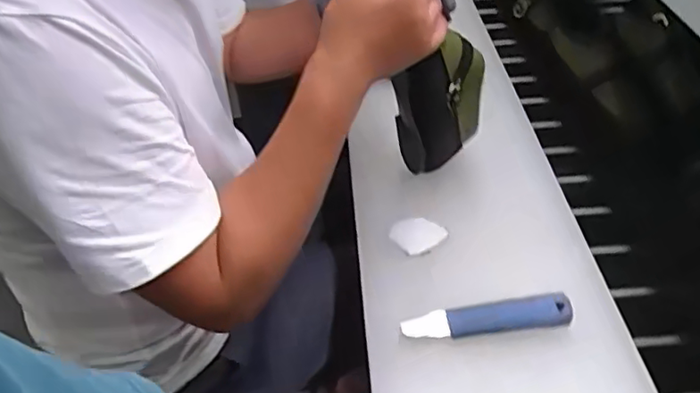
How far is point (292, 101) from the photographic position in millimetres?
508

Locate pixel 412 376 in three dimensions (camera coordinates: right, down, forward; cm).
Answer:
(5.8, 16.5, 54.5)

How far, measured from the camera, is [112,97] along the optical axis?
0.410 meters

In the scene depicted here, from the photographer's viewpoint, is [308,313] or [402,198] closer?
[402,198]

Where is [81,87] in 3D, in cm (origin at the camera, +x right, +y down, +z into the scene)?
(-17.9, -7.2, 39.8)

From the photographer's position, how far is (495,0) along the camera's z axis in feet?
3.867

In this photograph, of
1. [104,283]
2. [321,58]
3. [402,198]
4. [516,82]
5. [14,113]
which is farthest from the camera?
[516,82]

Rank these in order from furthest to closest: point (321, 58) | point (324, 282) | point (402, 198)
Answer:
point (324, 282) > point (402, 198) > point (321, 58)

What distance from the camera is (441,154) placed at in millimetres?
730

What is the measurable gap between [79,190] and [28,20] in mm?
113

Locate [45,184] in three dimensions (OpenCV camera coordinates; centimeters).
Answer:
(-20.3, -0.8, 39.8)

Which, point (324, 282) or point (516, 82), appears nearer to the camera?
point (324, 282)

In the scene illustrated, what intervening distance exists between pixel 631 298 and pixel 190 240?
0.489m

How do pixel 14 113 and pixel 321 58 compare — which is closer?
pixel 14 113

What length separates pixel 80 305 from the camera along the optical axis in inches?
24.44

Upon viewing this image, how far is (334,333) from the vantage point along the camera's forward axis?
0.774m

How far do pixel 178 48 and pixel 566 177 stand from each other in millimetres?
528

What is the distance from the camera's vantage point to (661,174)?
2.461 feet

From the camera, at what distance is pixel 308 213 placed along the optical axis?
1.783 feet

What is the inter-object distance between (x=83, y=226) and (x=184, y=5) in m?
0.272

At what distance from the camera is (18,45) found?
0.369 meters

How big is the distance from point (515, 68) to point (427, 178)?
0.398m

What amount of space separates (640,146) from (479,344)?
1.339ft
